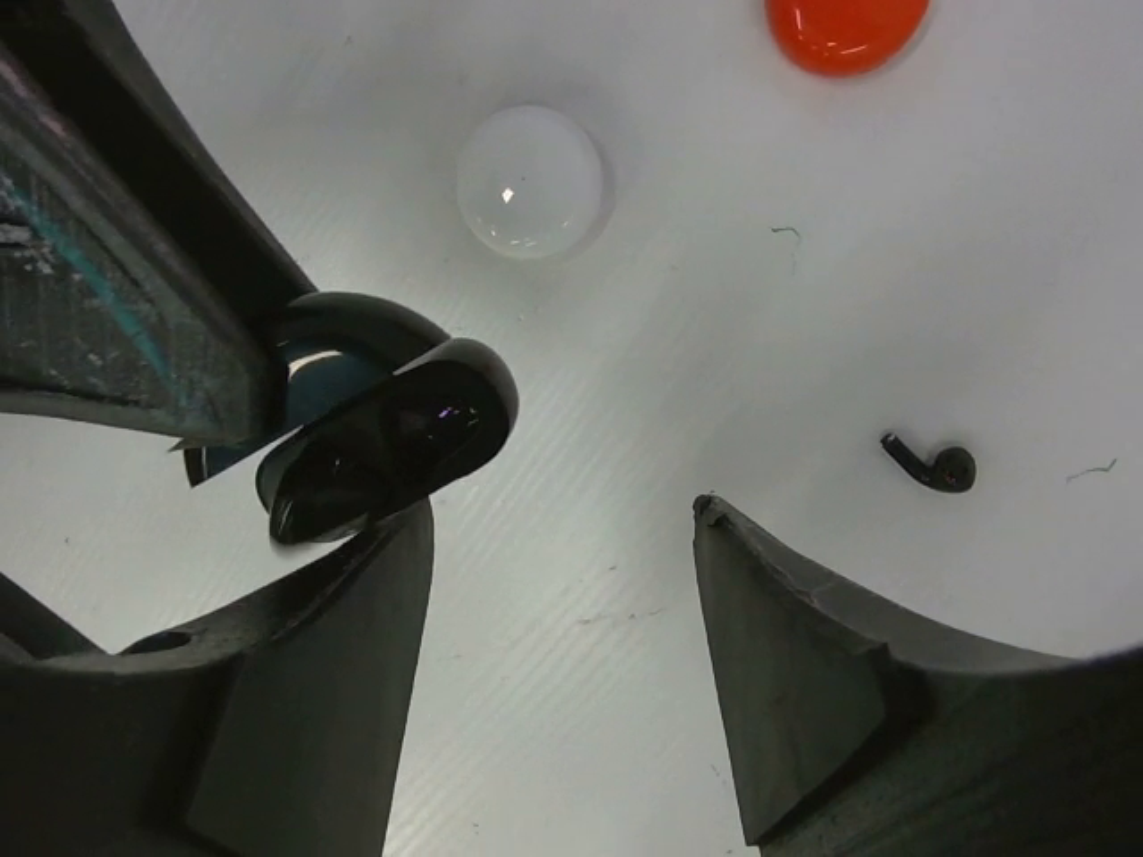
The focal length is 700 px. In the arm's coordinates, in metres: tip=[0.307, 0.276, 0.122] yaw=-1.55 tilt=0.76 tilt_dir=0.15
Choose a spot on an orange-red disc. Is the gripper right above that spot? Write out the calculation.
Orange-red disc: at (834, 36)
Going straight down, the gripper lands at: (601, 436)
Offset right in the image ~ 0.072 m
Offset up in the image ~ 0.128 m
Image right, in the arm's axes = (cos(yaw), sin(yaw)) = (cos(-1.55), sin(-1.55)) = (0.021, -1.000)
Image up, in the arm's axes = (-sin(yaw), cos(yaw)) = (1.000, 0.021)
Move = offset right * image right + offset up * image up = 0.072 * (0.021, -1.000) + 0.128 * (1.000, 0.021) = (0.130, -0.069) m
Goal = tip + move = (0.307, 0.276) + (0.130, -0.069) = (0.437, 0.207) m
Distance to move = sqrt(0.130**2 + (-0.069)**2) = 0.147 m
Lined up (within 0.02 m)? 0.147 >= 0.02, so no
